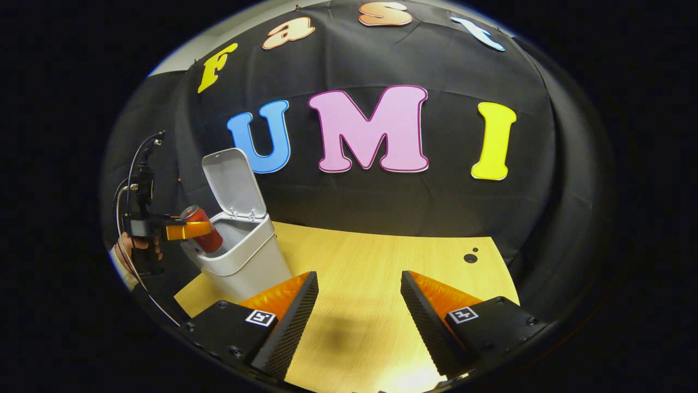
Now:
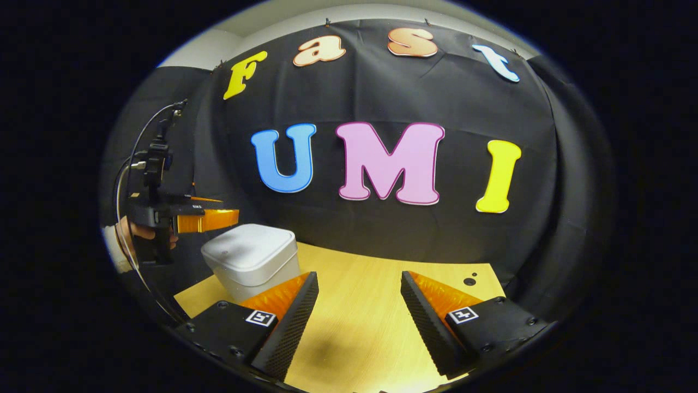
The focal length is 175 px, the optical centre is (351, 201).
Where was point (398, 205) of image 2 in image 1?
[384, 174]
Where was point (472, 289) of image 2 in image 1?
[474, 266]
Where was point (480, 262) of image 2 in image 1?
[480, 236]
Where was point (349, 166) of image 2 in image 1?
[326, 137]
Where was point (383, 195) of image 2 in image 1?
[365, 164]
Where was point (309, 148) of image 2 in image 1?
[283, 124]
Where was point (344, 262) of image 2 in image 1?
[334, 241]
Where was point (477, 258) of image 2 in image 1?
[477, 231]
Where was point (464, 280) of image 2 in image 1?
[465, 257]
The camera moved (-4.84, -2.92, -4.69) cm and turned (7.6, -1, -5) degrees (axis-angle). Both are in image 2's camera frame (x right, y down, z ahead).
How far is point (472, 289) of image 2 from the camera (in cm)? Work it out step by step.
Same point in image 1: (474, 266)
Lens distortion: too large to triangulate
Depth by eye ≈ 51.1 cm
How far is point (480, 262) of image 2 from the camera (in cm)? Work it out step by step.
Same point in image 1: (480, 236)
Lens distortion: too large to triangulate
Depth by eye ≈ 63.9 cm
